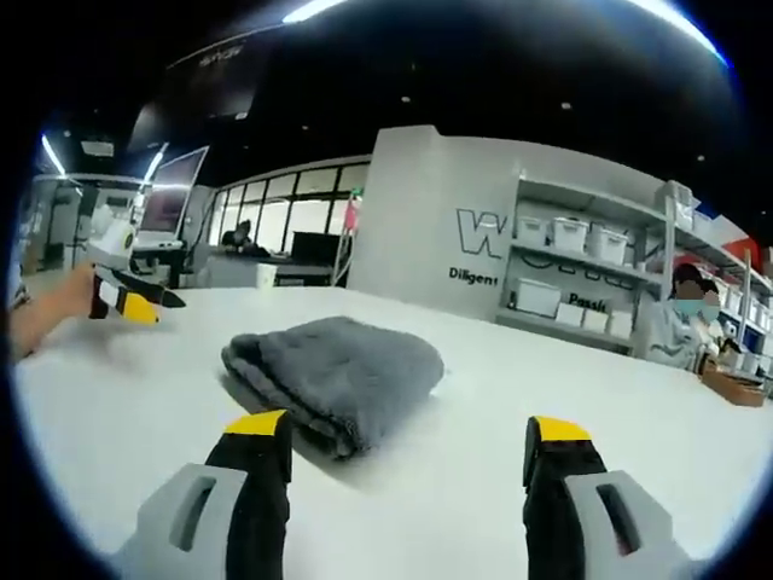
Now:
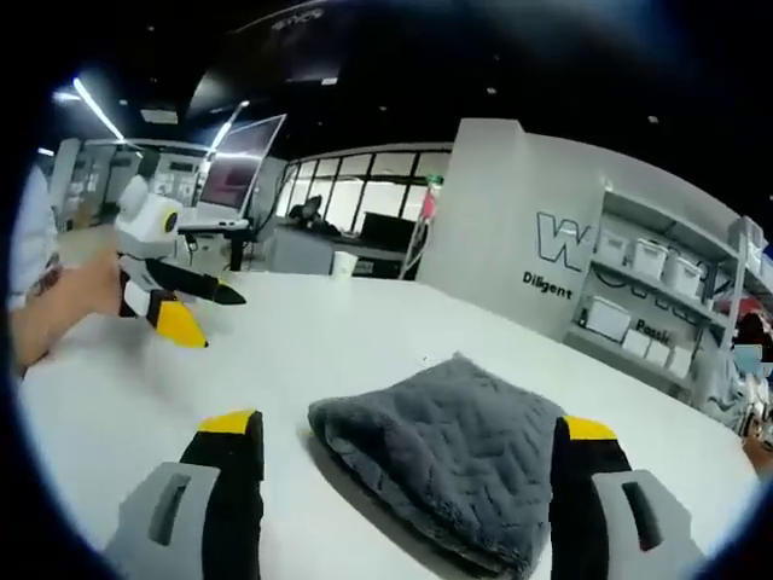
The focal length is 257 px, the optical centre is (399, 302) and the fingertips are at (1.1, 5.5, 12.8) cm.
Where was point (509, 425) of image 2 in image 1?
[361, 347]
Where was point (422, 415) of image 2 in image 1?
[296, 343]
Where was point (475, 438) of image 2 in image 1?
[332, 354]
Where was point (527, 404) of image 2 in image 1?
[386, 336]
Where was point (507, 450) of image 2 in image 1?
[354, 359]
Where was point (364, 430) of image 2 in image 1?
[249, 347]
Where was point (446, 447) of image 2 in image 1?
[310, 360]
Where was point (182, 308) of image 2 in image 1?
[142, 298]
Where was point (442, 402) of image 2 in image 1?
[312, 336]
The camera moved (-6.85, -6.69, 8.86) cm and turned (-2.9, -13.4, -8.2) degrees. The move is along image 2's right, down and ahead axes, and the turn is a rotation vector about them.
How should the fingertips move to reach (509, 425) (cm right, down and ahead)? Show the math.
In image 1: (361, 347)
Lens distortion: too large to triangulate
Estimated depth ~ 17.1 cm
Right of the camera ~ 8.6 cm
Down from the camera ~ 9.7 cm
From the fingertips = (right, down, depth) - fingertips = (8.6, 9.7, 17.1) - (1.1, 5.5, 12.8) = (7.5, 4.2, 4.3) cm
Would the fingertips close on that exact spot? no
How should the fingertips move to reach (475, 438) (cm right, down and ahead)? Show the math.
In image 1: (332, 354)
Lens distortion: too large to triangulate
Estimated depth ~ 16.4 cm
Right of the camera ~ 5.6 cm
Down from the camera ~ 10.0 cm
From the fingertips = (right, down, depth) - fingertips = (5.6, 10.0, 16.4) - (1.1, 5.5, 12.8) = (4.5, 4.5, 3.6) cm
Would the fingertips close on that exact spot? no
